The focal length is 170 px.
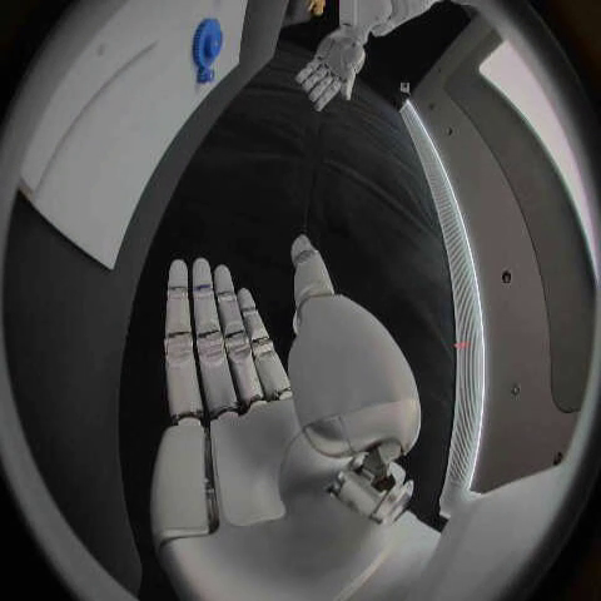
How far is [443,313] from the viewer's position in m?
0.927

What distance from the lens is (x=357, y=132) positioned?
1.079 m

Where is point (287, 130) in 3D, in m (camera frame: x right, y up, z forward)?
(-0.049, 0.760, 0.767)

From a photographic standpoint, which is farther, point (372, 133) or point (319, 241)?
point (372, 133)

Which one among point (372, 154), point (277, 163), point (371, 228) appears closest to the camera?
point (277, 163)

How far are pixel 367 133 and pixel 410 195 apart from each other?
58.3 centimetres

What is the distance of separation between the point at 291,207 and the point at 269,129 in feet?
1.454

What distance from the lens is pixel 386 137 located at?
1266mm

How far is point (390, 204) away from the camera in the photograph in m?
0.979

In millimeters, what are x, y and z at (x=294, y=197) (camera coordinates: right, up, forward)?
(-5, 354, 679)

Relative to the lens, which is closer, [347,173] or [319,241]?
[319,241]

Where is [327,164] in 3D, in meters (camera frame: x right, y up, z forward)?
(0.179, 0.617, 0.839)

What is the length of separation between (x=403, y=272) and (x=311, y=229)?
597 millimetres

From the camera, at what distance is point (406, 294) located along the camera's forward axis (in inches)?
32.80

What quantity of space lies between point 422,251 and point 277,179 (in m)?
1.044

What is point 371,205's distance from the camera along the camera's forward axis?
2.956 ft

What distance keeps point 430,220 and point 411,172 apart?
1.554 ft

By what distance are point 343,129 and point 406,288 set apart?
3.404ft

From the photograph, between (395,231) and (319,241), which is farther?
(395,231)

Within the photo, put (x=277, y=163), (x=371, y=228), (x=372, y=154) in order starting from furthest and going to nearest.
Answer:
(x=372, y=154)
(x=371, y=228)
(x=277, y=163)

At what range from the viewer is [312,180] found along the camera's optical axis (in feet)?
2.520

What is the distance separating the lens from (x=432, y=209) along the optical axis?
1.215 metres

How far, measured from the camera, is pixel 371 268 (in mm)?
785
